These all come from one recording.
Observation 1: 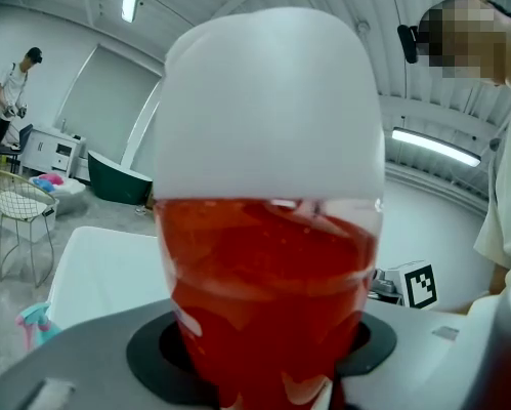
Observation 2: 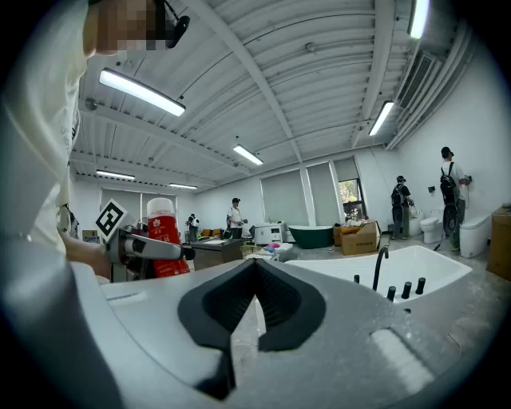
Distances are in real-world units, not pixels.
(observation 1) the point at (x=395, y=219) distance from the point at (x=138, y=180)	4.86 m
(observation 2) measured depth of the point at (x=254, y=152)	3.07 m
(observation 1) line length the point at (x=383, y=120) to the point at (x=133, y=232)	3.74 m
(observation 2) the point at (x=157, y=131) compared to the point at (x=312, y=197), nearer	the point at (x=157, y=131)
